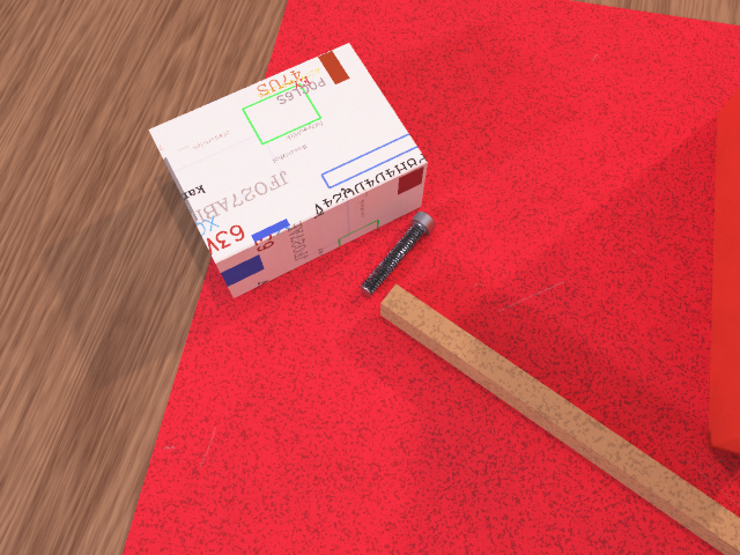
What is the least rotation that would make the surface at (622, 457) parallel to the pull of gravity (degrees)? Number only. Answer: 90
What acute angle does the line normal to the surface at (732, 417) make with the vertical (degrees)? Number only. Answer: 90
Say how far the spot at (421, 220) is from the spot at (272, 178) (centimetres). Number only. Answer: 8.1
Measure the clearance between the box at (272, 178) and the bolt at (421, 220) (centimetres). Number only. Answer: 0.5
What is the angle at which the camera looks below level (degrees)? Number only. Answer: 68
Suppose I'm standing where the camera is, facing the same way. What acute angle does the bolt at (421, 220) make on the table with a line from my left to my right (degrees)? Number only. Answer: 52
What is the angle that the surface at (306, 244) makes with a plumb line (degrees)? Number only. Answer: 0
